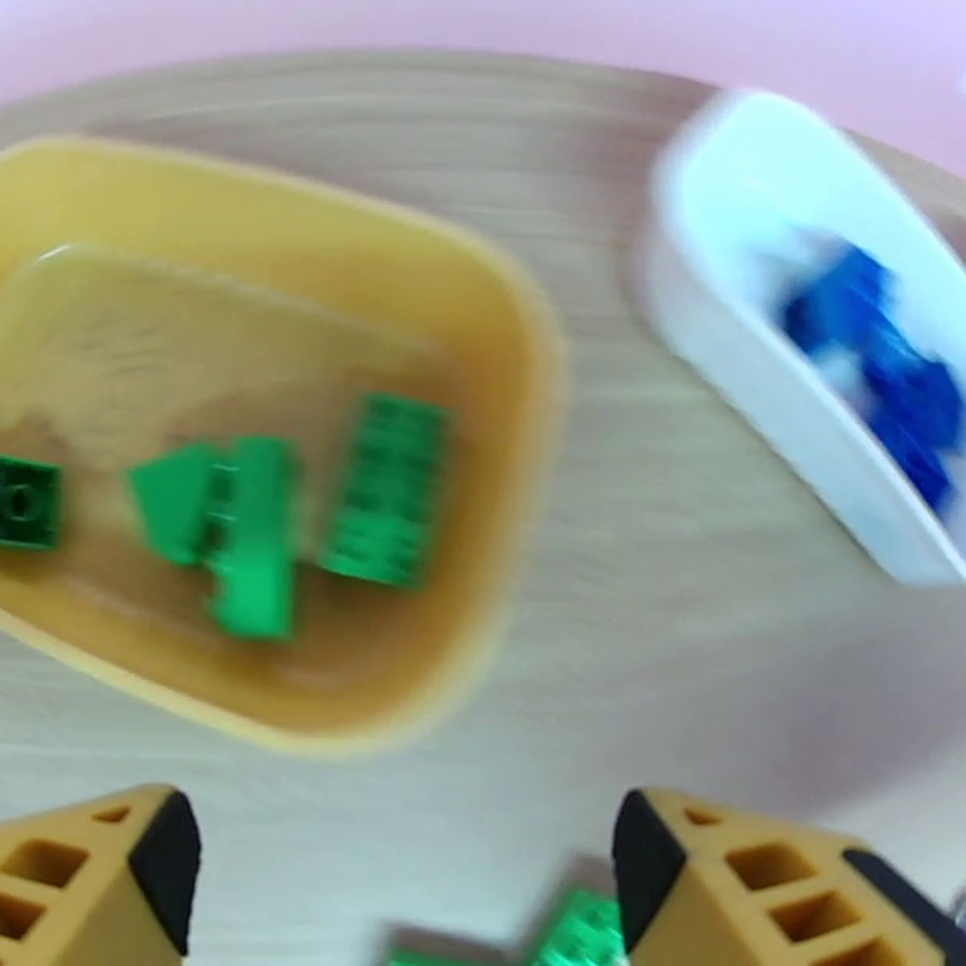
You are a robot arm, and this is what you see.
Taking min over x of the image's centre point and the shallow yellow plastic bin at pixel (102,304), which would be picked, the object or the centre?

the object

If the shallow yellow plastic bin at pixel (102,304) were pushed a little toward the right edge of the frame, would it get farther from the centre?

no

